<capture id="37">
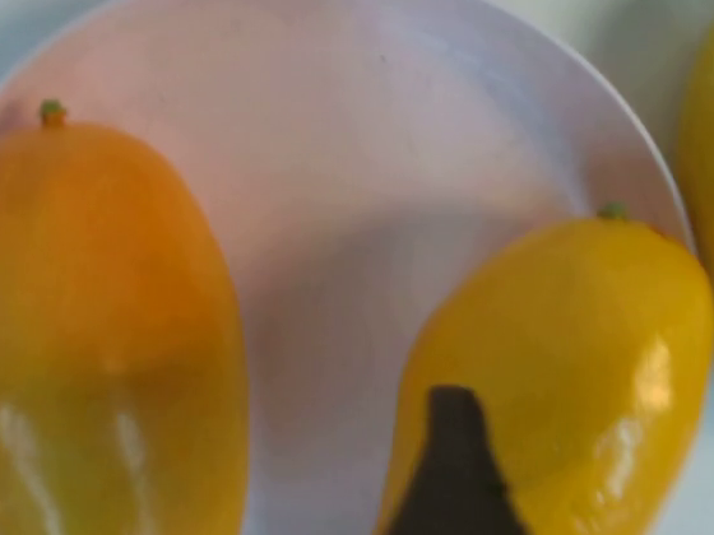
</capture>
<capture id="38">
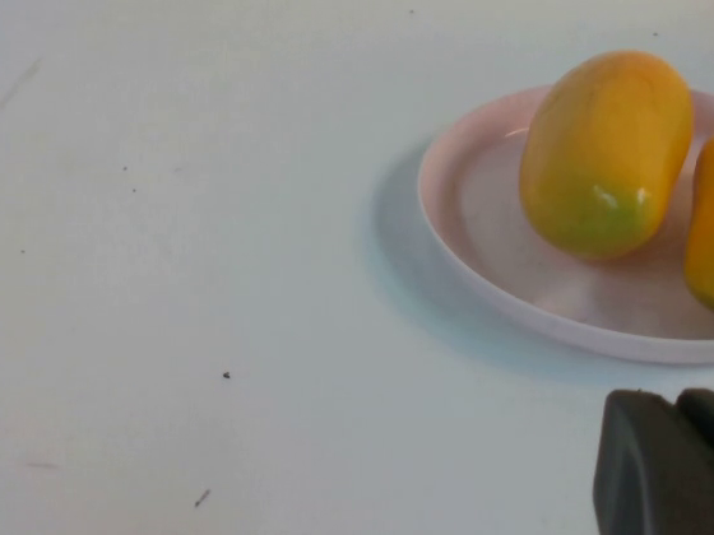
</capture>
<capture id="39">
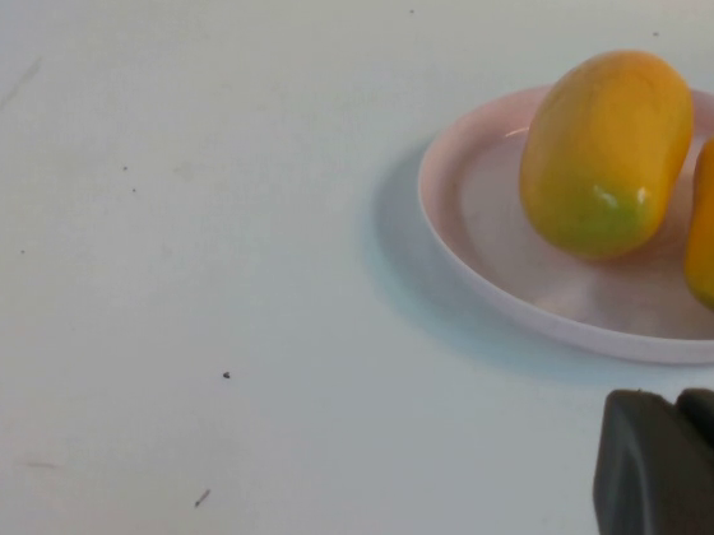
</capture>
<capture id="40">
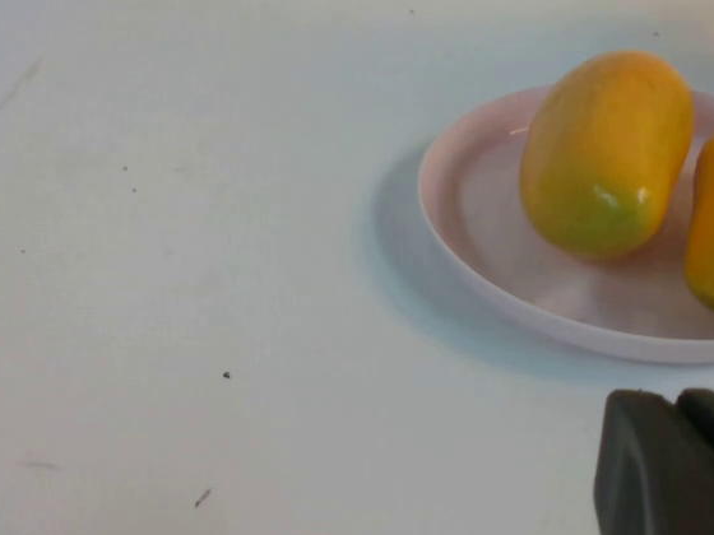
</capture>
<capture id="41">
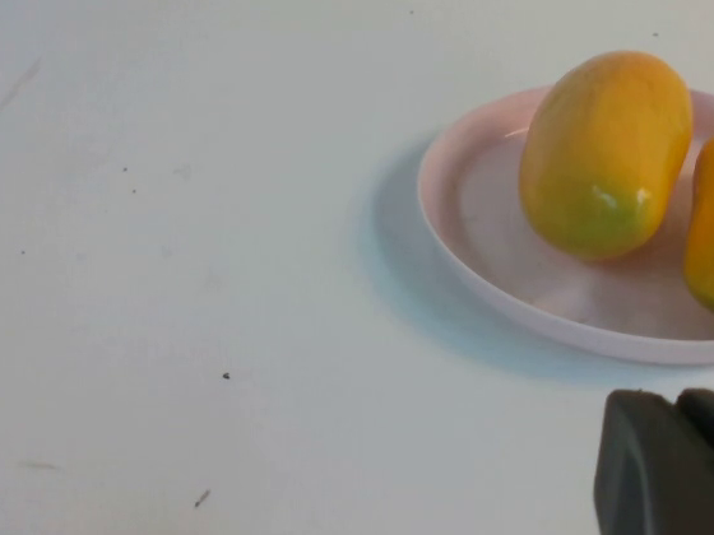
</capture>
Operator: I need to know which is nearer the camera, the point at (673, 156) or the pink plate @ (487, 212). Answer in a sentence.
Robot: Of the pink plate @ (487, 212) and the point at (673, 156), the one nearer the lens is the point at (673, 156).
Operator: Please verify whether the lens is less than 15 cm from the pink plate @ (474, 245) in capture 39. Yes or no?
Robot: No
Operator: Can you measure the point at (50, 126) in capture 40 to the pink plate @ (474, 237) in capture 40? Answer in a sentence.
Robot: Going straight from the point at (50, 126) in capture 40 to the pink plate @ (474, 237) in capture 40 covers 24.4 cm.
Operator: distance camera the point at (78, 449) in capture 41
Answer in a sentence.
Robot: The estimated depth of the point at (78, 449) in capture 41 from the camera is 26.3 cm.
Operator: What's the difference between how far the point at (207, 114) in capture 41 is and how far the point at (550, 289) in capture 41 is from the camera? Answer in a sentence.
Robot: Measured from the camera, the point at (207, 114) in capture 41 sits behind the point at (550, 289) in capture 41 by 12.4 cm.
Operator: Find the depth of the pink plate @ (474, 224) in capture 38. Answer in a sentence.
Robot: The camera is separated from the pink plate @ (474, 224) in capture 38 by 34.7 cm.
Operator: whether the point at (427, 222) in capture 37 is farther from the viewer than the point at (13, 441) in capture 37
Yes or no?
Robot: Yes
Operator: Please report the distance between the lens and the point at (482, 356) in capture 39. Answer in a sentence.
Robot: The distance from the camera to the point at (482, 356) in capture 39 is 29.1 cm.
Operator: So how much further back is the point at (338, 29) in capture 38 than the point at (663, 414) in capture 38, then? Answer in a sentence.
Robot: The additional distance from the camera to the point at (338, 29) in capture 38, beyond the point at (663, 414) in capture 38, is 41.7 cm.
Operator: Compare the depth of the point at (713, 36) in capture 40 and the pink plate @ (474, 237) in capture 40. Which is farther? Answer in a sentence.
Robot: Comparing the point at (713, 36) in capture 40 with the pink plate @ (474, 237) in capture 40, the object at greater depth is the point at (713, 36) in capture 40.
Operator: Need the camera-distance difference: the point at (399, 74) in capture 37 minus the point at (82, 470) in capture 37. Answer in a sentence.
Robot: Depth-wise, the point at (399, 74) in capture 37 exceeds the point at (82, 470) in capture 37 by 4.8 cm.
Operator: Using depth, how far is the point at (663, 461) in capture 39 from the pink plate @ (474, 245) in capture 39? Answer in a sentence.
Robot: The direct distance between the point at (663, 461) in capture 39 and the pink plate @ (474, 245) in capture 39 works out to 25.2 cm.
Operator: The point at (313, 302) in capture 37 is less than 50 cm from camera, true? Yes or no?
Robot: Yes
